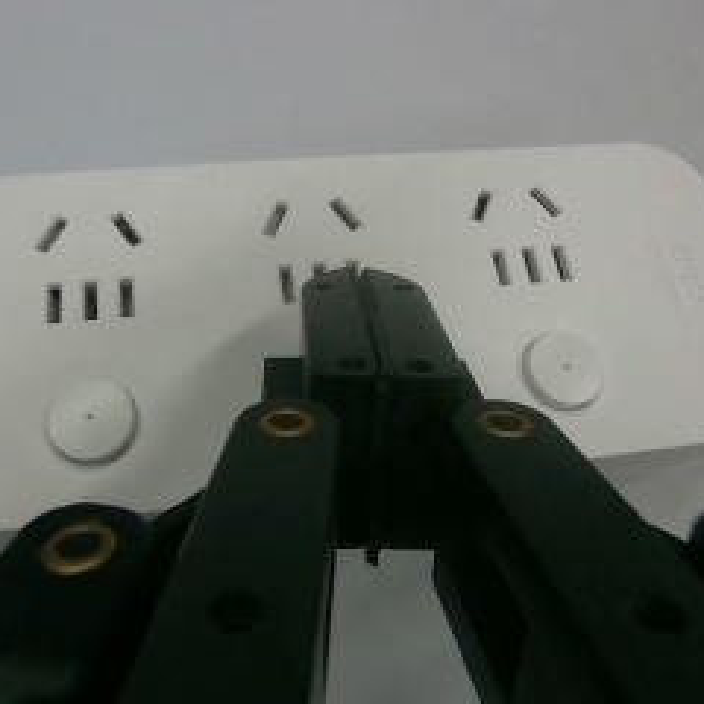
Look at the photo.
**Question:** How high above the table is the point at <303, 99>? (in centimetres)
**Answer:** 0.0

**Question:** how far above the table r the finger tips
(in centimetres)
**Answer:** 3.5

